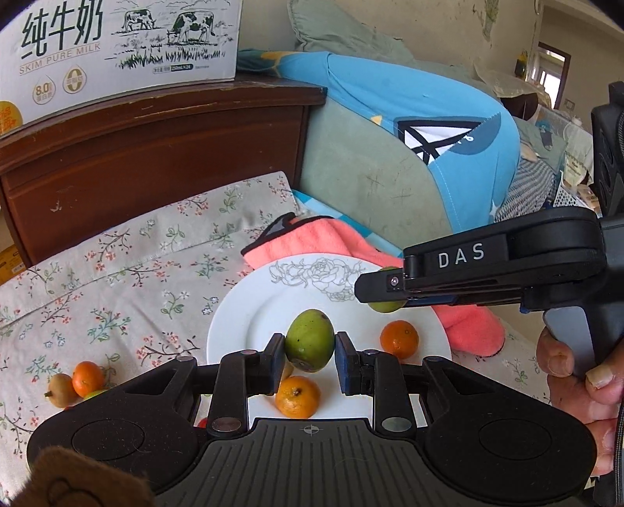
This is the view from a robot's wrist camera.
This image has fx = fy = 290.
### What's the length of the vector from the white plate located at x=233, y=332 to the oval green fruit located at x=309, y=340? No need to be exact.
11 centimeters

### the depth at the dark wooden cabinet located at x=155, y=164? No need to be exact.
30 centimeters

### The white plate located at x=233, y=332 — depth? No need to be exact.
23 centimeters

### depth from camera for the floral cloth located at x=116, y=281
No need to be exact.
27 centimeters

### How far away from the viewer does the oval green fruit located at x=309, y=340 sit? No need to be exact.
14 centimeters

### Distance of point x=344, y=240 from the lens? No need to be exact.
34 centimeters

### depth of point x=107, y=447
No need to be exact.
4 centimeters

